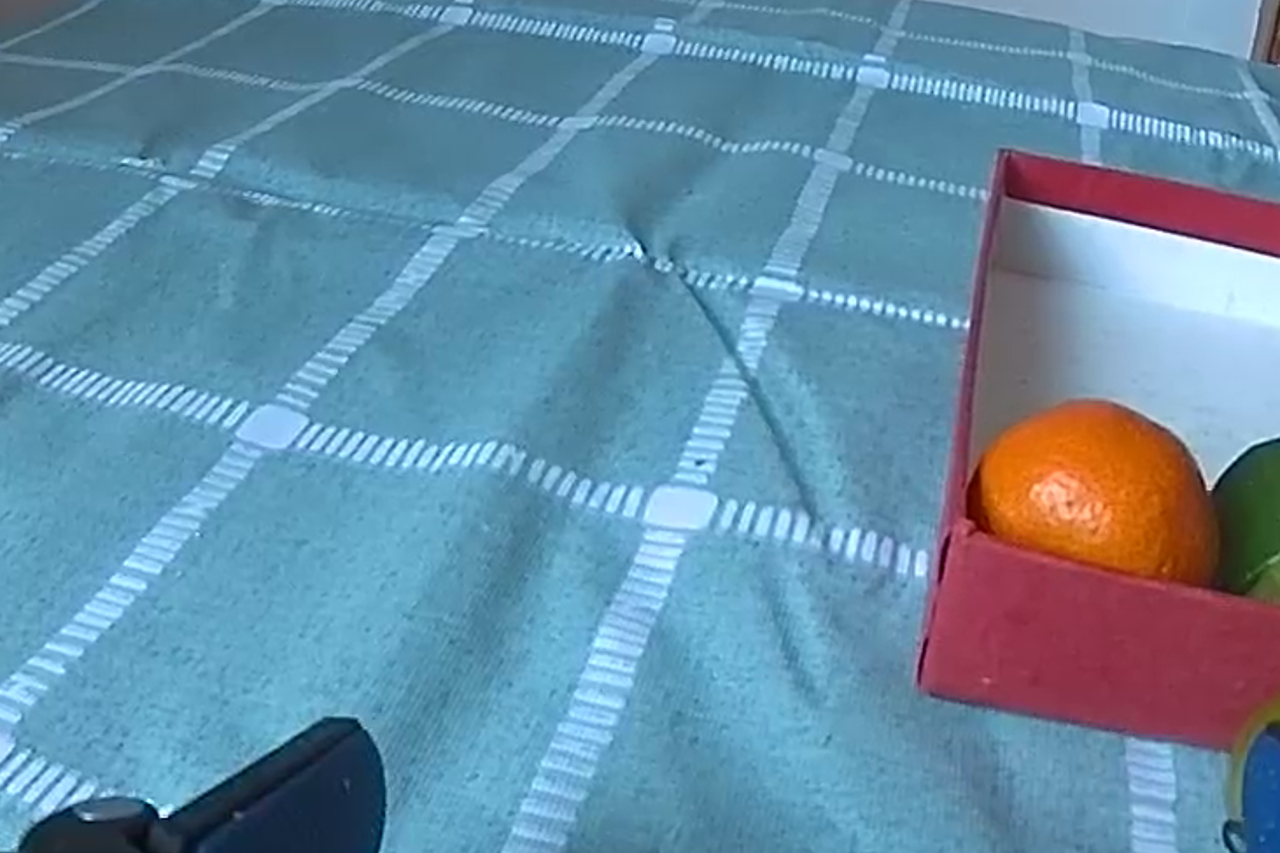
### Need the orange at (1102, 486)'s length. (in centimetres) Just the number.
3.8

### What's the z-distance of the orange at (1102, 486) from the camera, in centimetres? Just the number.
19.9

